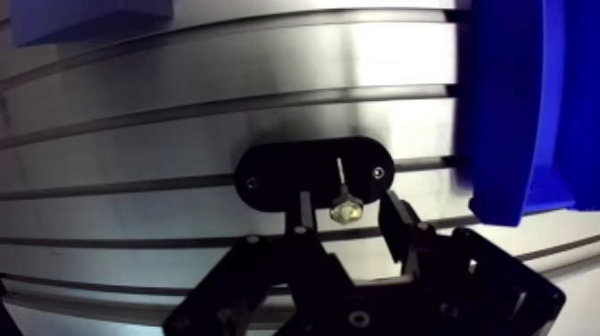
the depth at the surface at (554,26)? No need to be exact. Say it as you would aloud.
eighteen centimetres
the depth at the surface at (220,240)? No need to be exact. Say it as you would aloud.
twenty-six centimetres
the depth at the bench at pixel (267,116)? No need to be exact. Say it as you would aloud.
twenty-two centimetres
